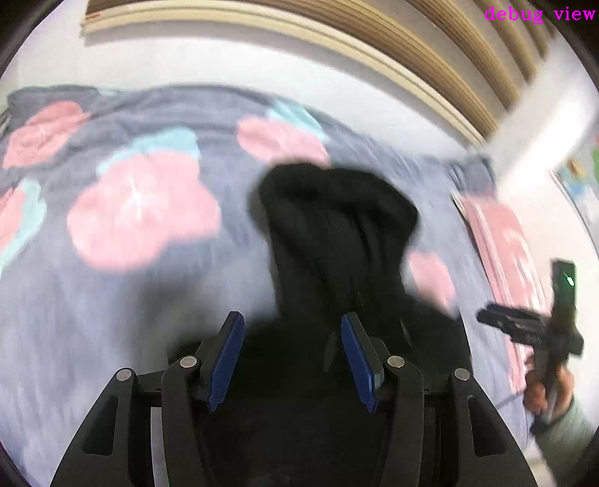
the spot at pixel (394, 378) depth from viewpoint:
7 centimetres.
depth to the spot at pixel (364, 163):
52 centimetres.
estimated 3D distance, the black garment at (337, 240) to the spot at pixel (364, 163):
28 centimetres.
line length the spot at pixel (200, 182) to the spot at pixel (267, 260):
15 centimetres.
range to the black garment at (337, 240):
35 centimetres.
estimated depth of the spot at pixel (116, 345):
16 centimetres.
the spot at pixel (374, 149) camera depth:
57 centimetres.
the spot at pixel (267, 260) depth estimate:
30 centimetres.
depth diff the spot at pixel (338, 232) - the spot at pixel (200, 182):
6 centimetres.
